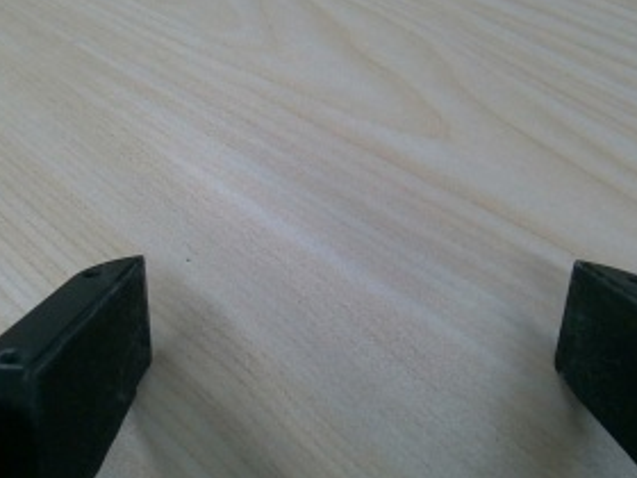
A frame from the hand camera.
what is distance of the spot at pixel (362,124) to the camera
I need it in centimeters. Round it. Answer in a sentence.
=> The depth of the spot at pixel (362,124) is 13 cm.
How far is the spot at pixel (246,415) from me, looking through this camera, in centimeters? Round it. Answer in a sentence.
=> The estimated depth of the spot at pixel (246,415) from the camera is 10 cm.
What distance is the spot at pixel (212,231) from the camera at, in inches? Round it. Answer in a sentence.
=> Relative to the camera, the spot at pixel (212,231) sits at a depth of 5 in.
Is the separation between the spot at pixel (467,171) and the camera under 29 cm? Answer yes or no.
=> yes
